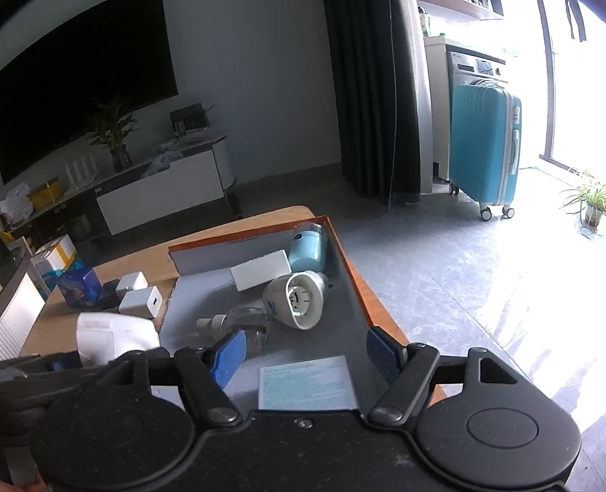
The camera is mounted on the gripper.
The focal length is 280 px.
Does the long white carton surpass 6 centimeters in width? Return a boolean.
False
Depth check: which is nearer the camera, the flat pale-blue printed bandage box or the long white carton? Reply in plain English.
The flat pale-blue printed bandage box, by the look of it.
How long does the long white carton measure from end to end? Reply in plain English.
I'd guess 5.6 centimeters.
